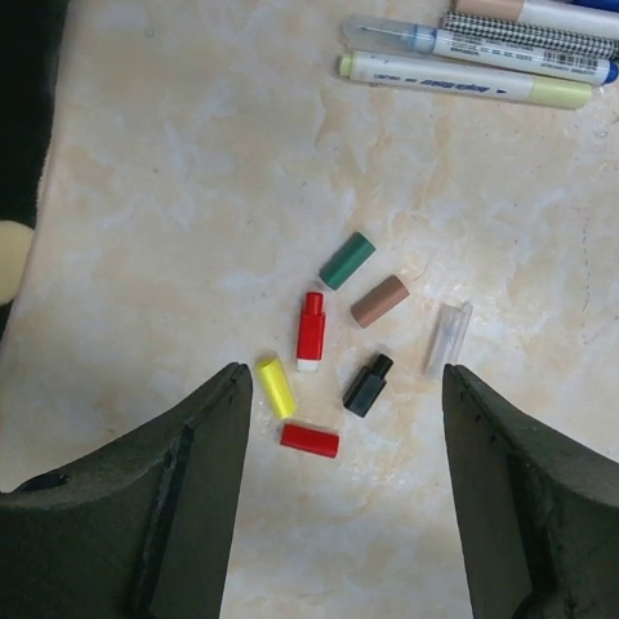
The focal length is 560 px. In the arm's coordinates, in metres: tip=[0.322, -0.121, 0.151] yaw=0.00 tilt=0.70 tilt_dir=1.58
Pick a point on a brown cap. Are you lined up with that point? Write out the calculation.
Brown cap: pixel (387, 295)
Going straight down, the gripper lands at: (346, 301)
Offset right in the picture ≈ 0.021 m
Offset up in the picture ≈ 0.005 m
Picture right, in the arm's axes = (cos(yaw), sin(yaw)) = (cos(0.00), sin(0.00)) = (1.000, 0.000)
Picture up, in the arm's axes = (-sin(yaw), cos(yaw)) = (0.000, 1.000)
Move = offset right × picture right + offset up × picture up = 0.021 × (1.000, 0.000) + 0.005 × (0.000, 1.000) = (0.021, 0.005) m
New position = tip + move = (0.322, -0.121) + (0.021, 0.005) = (0.343, -0.116) m
Length of the move = √(0.021² + 0.005²) = 0.022 m
Lined up (within 0.02 m)? 0.022 ≥ 0.02, so no
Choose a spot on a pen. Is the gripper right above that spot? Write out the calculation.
Pen: pixel (372, 32)
Going straight down, the gripper lands at: (346, 301)
Offset right in the picture ≈ 0.012 m
Offset up in the picture ≈ 0.131 m
Picture right, in the arm's axes = (cos(yaw), sin(yaw)) = (cos(0.00), sin(0.00)) = (1.000, 0.000)
Picture up, in the arm's axes = (-sin(yaw), cos(yaw)) = (0.000, 1.000)
Move = offset right × picture right + offset up × picture up = 0.012 × (1.000, 0.000) + 0.131 × (0.000, 1.000) = (0.012, 0.131) m
New position = tip + move = (0.322, -0.121) + (0.012, 0.131) = (0.334, 0.010) m
Length of the move = √(0.012² + 0.131²) = 0.132 m
Lined up (within 0.02 m)? 0.132 ≥ 0.02, so no
